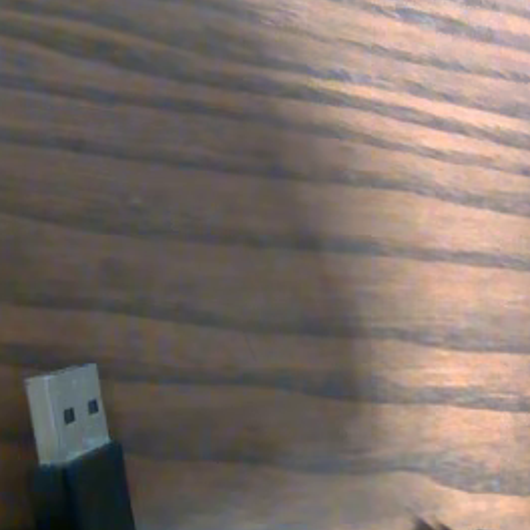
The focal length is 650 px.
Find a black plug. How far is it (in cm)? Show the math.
Position in the image: (83, 490)
Opposite edges: (37, 497), (128, 481)
Apparent size = sqrt((128 - 37)^2 + (497 - 481)^2) = 92 px
True size: about 1.3 cm
Distance = focal length * true size / apparent size = 650 * 1.3 / 92 = 9.2 cm
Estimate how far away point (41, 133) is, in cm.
9.8
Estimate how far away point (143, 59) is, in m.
0.104
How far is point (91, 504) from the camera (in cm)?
9.2
